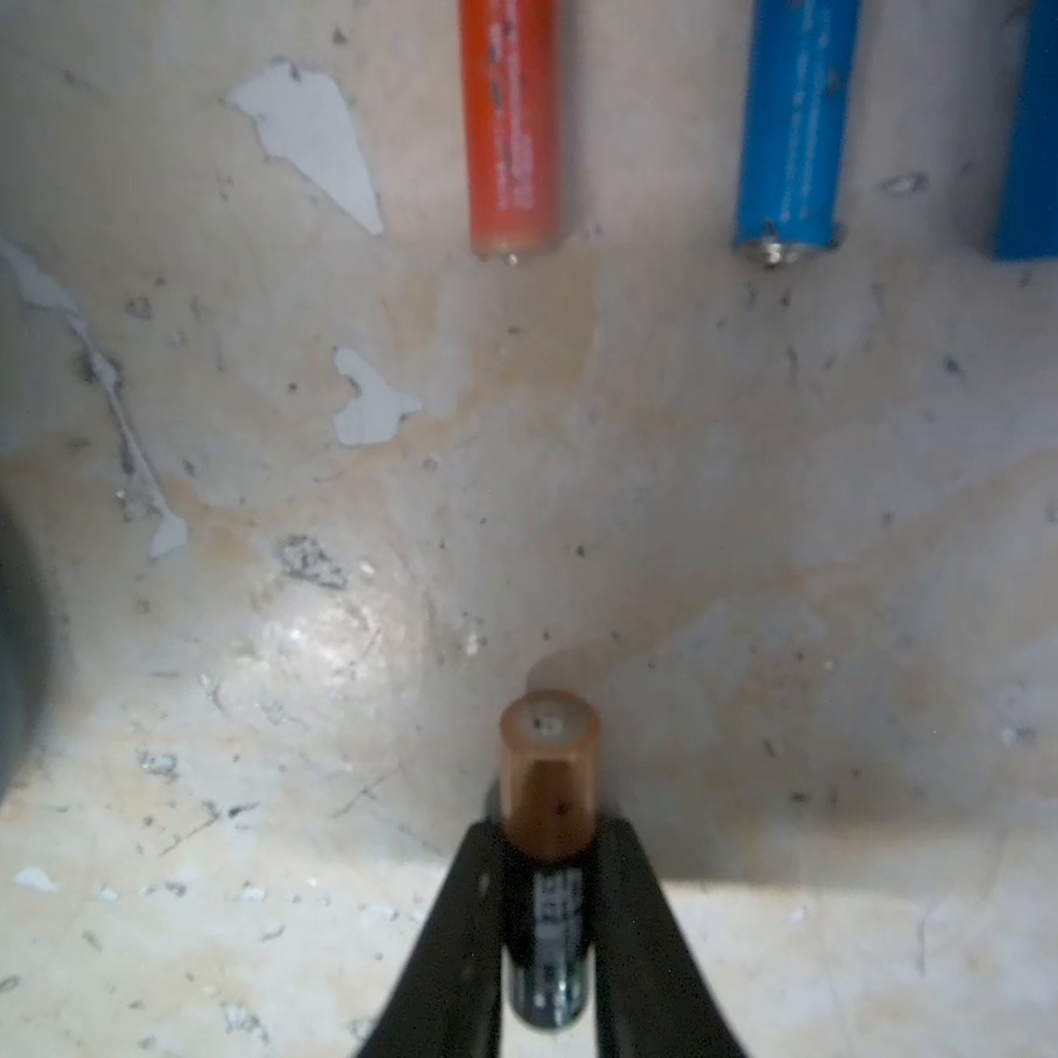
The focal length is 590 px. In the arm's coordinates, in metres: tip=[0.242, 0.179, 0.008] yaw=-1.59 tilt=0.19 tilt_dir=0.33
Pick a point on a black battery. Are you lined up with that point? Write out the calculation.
Black battery: at (550, 799)
Spot straight below the gripper: (525, 858)
Offset right in the picture ≈ 0.005 m
Offset up in the picture ≈ 0.020 m
Picture right, in the arm's axes = (cos(yaw), sin(yaw)) = (cos(-1.59), sin(-1.59)) = (-0.019, -1.000)
Picture up, in the arm's axes = (-sin(yaw), cos(yaw)) = (1.000, -0.019)
Move = offset right × picture right + offset up × picture up = 0.005 × (-0.019, -1.000) + 0.020 × (1.000, -0.019) = (0.020, -0.005) m
Target = tip + move = (0.242, 0.179) + (0.020, -0.005) = (0.262, 0.174) m
Distance to move = √(0.020² + (-0.005)²) = 0.021 m
Lined up (within 0.02 m)? 0.021 ≥ 0.02, so no
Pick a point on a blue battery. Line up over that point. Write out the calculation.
Blue battery: at (793, 129)
Spot straight below the gripper: (525, 858)
Offset right in the picture ≈ 0.026 m
Offset up in the picture ≈ 0.094 m
Picture right, in the arm's axes = (cos(yaw), sin(yaw)) = (cos(-1.59), sin(-1.59)) = (-0.019, -1.000)
Picture up, in the arm's axes = (-sin(yaw), cos(yaw)) = (1.000, -0.019)
Move = offset right × picture right + offset up × picture up = 0.026 × (-0.019, -1.000) + 0.094 × (1.000, -0.019) = (0.094, -0.028) m
Target = tip + move = (0.242, 0.179) + (0.094, -0.028) = (0.336, 0.151) m
Distance to move = √(0.094² + (-0.028)²) = 0.098 m
Lined up before the move (within 0.02 m)? 0.098 ≥ 0.02, so no
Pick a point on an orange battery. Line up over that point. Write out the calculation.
Orange battery: at (511, 136)
Spot straight below the gripper: (525, 858)
Offset right in the picture ≈ -0.001 m
Offset up in the picture ≈ 0.093 m
Picture right, in the arm's axes = (cos(yaw), sin(yaw)) = (cos(-1.59), sin(-1.59)) = (-0.019, -1.000)
Picture up, in the arm's axes = (-sin(yaw), cos(yaw)) = (1.000, -0.019)
Move = offset right × picture right + offset up × picture up = -0.001 × (-0.019, -1.000) + 0.093 × (1.000, -0.019) = (0.093, -0.001) m
Target = tip + move = (0.242, 0.179) + (0.093, -0.001) = (0.335, 0.178) m
Distance to move = √(0.093² + (-0.001)²) = 0.093 m
Lined up before the move (within 0.02 m)? 0.093 ≥ 0.02, so no
